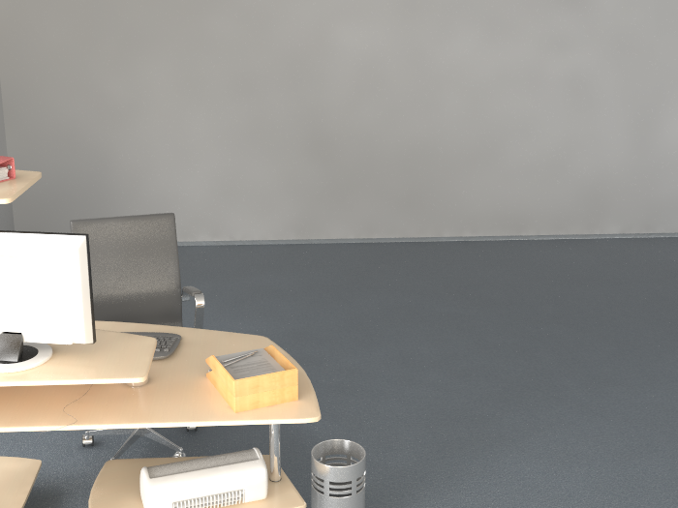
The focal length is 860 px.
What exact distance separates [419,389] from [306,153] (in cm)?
303

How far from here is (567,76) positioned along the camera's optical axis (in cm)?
717

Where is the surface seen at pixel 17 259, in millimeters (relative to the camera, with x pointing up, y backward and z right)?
(-19, -2731, -1033)

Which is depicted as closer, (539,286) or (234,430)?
(234,430)

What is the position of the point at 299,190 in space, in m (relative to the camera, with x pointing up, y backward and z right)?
(0.54, -7.24, -0.33)

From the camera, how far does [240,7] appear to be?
266 inches

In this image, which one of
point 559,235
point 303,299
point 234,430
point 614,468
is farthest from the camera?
point 559,235

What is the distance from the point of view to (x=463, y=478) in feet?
12.6

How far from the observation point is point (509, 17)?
22.9 feet

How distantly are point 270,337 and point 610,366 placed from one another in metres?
2.01

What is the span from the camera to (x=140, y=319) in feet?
13.3

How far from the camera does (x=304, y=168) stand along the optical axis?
7.19 meters

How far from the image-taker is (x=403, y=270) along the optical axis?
666 centimetres

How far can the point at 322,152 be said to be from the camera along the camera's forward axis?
717 cm

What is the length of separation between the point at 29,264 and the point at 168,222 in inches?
53.4

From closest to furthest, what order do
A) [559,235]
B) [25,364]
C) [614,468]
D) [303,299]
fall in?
[25,364]
[614,468]
[303,299]
[559,235]

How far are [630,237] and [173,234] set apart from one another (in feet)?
15.9

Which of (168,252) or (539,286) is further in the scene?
(539,286)

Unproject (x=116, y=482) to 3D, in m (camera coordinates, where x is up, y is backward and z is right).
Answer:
(-0.86, -3.24, -0.84)

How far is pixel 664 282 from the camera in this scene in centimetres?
645

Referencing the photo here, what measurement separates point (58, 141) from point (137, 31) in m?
1.11

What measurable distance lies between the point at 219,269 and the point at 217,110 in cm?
134

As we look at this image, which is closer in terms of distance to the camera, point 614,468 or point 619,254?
point 614,468
